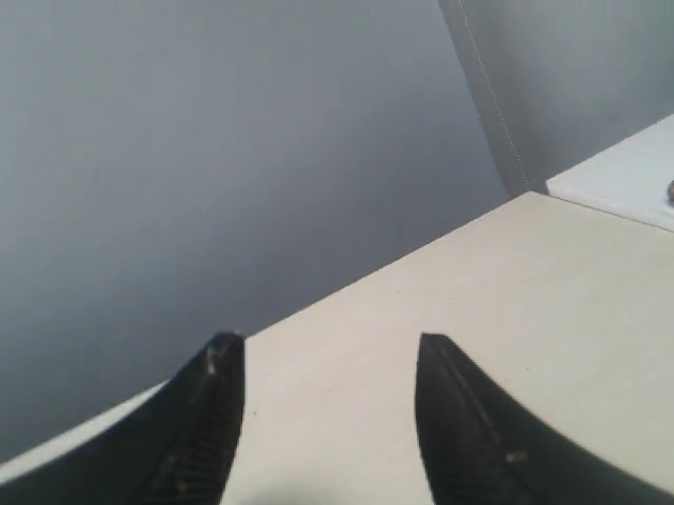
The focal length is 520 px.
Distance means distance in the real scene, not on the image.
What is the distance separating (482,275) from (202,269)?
51.0 cm

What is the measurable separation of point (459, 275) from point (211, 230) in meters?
0.46

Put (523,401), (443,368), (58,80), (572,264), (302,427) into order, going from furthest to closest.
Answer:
(58,80) > (572,264) > (302,427) > (523,401) > (443,368)

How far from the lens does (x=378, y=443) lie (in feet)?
1.38

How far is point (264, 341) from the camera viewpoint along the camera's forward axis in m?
0.67

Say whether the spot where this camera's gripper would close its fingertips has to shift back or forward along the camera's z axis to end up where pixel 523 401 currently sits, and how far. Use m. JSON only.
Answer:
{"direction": "forward", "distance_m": 0.276}

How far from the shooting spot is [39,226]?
0.82 m

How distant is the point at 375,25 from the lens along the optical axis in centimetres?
89.5

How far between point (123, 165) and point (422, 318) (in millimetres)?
547

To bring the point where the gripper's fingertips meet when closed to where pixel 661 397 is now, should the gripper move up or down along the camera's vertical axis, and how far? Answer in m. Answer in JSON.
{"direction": "down", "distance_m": 0.079}

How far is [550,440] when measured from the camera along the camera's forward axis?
7.7 cm

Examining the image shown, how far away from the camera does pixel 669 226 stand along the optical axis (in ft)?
1.67

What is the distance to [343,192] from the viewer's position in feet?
3.11

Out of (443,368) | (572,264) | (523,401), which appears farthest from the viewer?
(572,264)

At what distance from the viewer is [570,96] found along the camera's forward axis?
1034 millimetres

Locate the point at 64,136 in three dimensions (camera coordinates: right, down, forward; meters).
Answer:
(-0.413, -0.144, 0.798)

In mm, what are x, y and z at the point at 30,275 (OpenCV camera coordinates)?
(-485, 71, 832)

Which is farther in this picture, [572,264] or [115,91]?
[115,91]

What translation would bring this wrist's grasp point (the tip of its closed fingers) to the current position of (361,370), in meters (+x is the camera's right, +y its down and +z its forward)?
(0.027, 0.109, 0.402)

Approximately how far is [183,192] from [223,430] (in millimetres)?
808

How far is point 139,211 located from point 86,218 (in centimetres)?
7.9

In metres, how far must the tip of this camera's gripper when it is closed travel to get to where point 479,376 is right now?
0.04

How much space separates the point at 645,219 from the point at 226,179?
0.61 metres

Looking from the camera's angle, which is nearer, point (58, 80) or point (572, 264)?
point (572, 264)

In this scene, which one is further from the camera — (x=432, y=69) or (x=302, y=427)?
(x=432, y=69)

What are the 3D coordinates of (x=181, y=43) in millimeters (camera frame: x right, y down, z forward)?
(-240, -292, 815)

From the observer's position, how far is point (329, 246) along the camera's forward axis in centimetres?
96.2
